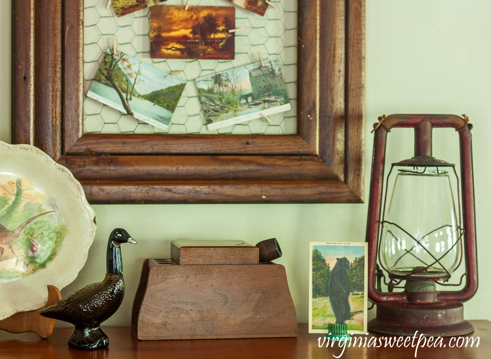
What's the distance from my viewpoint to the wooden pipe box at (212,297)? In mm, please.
roughly 1216 mm
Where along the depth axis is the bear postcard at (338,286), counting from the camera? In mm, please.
roughly 1257 mm
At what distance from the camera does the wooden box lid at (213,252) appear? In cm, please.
roughly 122.4 cm
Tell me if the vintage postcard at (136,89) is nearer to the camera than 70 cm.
no
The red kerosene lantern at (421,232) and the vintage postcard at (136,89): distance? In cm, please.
roughly 51.4 cm
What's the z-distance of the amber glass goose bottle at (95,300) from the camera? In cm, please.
roughly 116.2 cm
